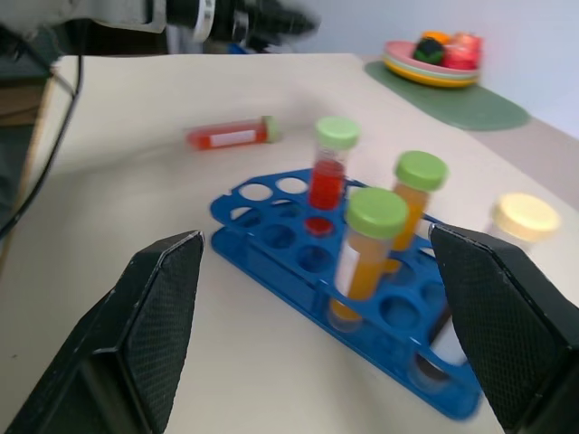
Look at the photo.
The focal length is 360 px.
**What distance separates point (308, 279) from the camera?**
roughly 25.0 centimeters

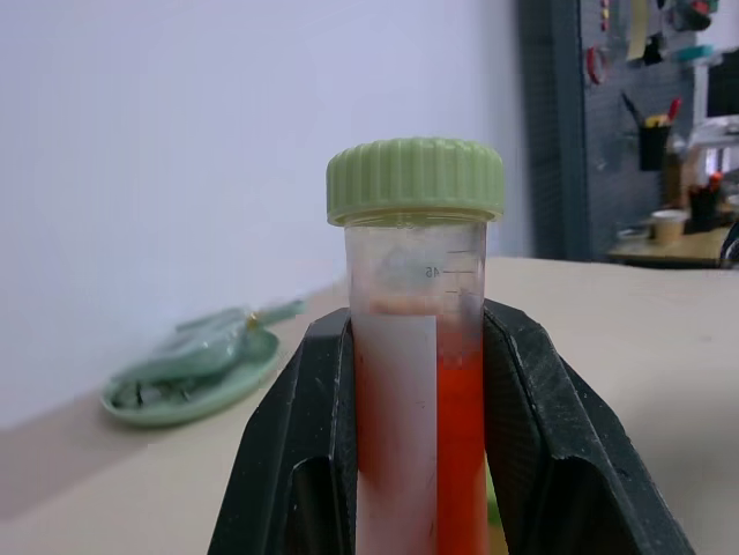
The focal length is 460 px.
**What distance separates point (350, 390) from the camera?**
roughly 7.9 centimeters

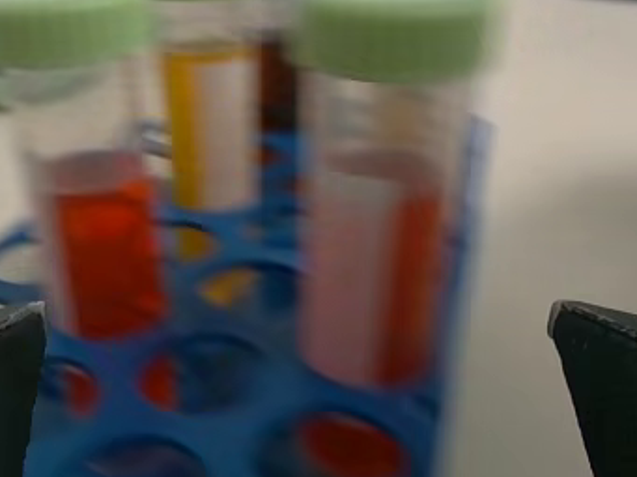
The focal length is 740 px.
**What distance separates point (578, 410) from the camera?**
roughly 9.8 centimeters

